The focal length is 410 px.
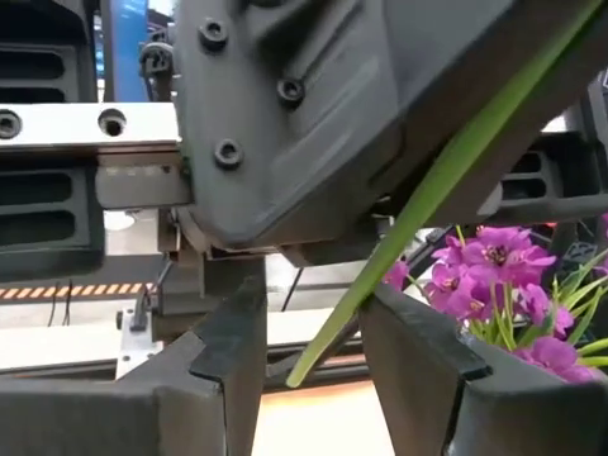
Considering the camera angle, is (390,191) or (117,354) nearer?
(390,191)

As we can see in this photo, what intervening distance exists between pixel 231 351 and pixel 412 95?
0.048 m

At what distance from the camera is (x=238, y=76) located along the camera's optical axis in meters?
0.078

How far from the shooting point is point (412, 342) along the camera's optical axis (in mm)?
77

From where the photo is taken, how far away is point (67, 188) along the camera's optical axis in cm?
8.6

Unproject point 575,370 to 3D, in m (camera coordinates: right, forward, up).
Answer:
(0.114, 0.178, -0.060)

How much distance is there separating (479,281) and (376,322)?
0.493 ft

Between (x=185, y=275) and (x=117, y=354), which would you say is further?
(x=117, y=354)

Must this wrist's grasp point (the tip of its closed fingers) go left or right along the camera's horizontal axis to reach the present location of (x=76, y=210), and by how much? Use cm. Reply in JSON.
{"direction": "left", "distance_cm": 5.2}

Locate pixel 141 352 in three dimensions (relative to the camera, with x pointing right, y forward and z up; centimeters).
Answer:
(-20.9, 51.0, -16.0)

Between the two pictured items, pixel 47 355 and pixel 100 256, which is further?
pixel 47 355

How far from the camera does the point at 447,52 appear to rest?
5.1 centimetres

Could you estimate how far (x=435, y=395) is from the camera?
0.070 metres

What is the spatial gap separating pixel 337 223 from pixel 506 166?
3.2cm

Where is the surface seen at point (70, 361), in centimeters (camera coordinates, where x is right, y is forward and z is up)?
(-29.4, 49.3, -16.8)

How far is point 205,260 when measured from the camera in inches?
8.22

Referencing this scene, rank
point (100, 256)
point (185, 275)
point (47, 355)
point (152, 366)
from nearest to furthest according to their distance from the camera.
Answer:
point (152, 366), point (100, 256), point (185, 275), point (47, 355)

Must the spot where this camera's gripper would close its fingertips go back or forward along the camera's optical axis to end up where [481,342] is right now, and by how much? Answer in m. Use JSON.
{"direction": "back", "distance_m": 0.038}

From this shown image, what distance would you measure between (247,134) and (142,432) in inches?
2.18

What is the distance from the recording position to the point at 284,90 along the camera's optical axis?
8.0 cm

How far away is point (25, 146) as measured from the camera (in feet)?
0.251

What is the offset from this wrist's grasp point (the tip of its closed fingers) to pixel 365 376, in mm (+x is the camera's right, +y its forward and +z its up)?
(79, 444, -180)

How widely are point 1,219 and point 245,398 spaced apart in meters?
0.062

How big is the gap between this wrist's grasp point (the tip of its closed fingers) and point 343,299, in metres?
0.011

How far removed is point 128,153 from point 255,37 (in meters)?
0.036

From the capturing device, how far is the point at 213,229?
75 millimetres

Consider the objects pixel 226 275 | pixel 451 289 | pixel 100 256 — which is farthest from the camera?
pixel 451 289
